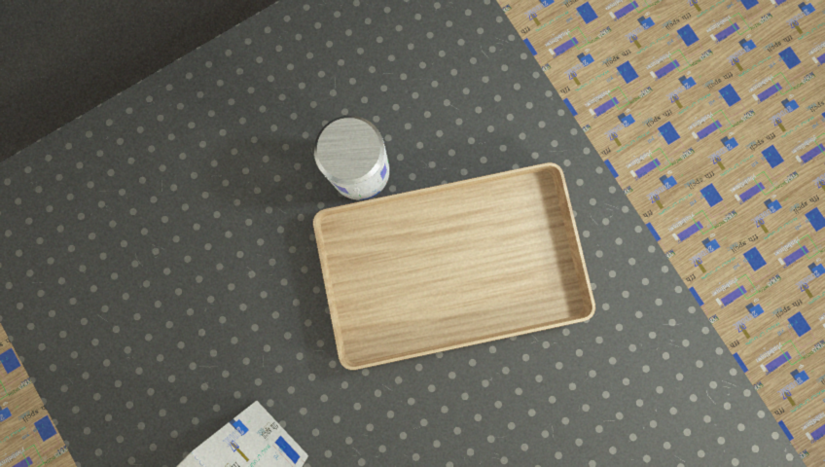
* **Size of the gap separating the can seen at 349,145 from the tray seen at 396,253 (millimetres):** 7
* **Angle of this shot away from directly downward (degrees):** 5
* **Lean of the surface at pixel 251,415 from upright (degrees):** 0
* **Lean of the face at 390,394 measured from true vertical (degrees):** 90
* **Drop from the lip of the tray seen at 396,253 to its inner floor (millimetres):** 31
